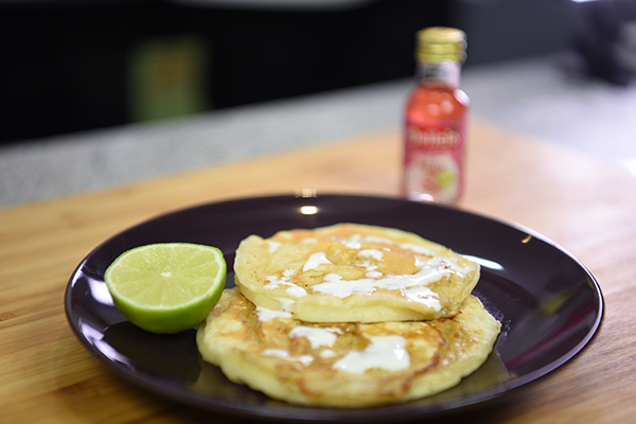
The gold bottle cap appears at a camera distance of 0.52 metres.
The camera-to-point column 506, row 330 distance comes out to 0.42 metres.
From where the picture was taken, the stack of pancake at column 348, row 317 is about 0.40 metres away.
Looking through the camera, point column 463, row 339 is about 0.40 metres away.
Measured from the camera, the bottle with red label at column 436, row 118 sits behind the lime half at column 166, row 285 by 0.13 metres.
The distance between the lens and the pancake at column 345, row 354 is 0.38 metres.
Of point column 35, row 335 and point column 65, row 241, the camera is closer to point column 35, row 335.
